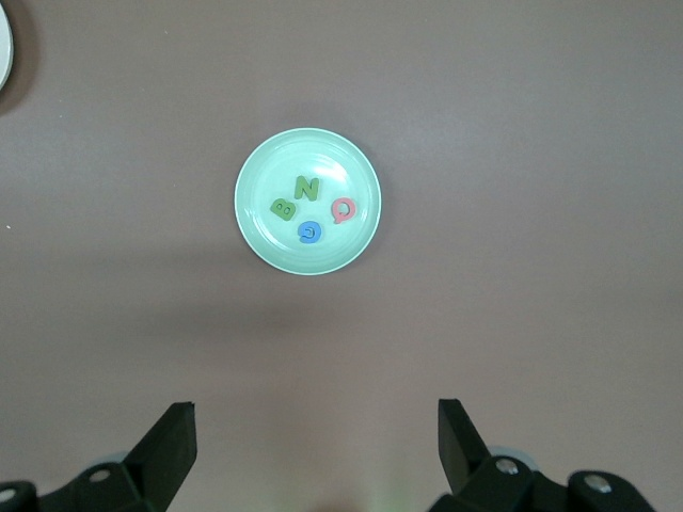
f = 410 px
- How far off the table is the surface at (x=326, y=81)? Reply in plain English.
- The surface at (x=326, y=81) is 0.0 cm above the table.
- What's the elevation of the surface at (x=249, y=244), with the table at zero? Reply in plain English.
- Relative to the table, the height of the surface at (x=249, y=244) is 2.7 cm.
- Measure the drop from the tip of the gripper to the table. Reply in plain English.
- To bring its tips level with the table, the hand must descend 43.6 cm.
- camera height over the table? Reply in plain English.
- The camera is 58.7 cm above the table.
